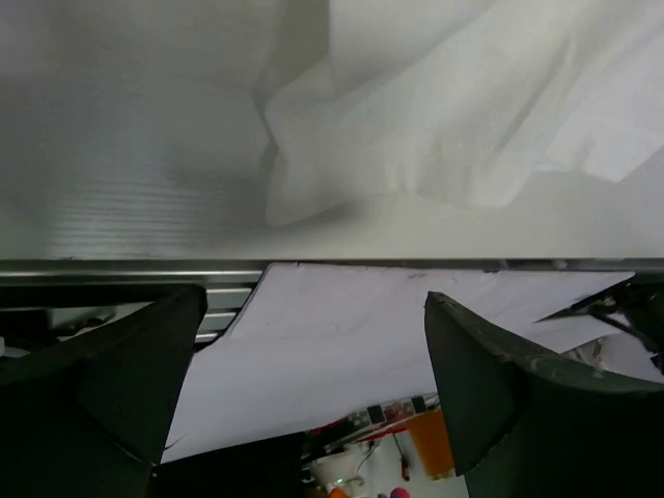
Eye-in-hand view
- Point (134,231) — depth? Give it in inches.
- About 5.9in.
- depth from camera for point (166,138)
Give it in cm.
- Point (166,138) sits about 11.8cm away.
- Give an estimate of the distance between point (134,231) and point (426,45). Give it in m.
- It comes to 0.117m.
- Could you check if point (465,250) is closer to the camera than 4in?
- no
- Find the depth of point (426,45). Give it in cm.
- About 11.2cm from the camera.
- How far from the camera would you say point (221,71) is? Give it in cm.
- 10.4cm.
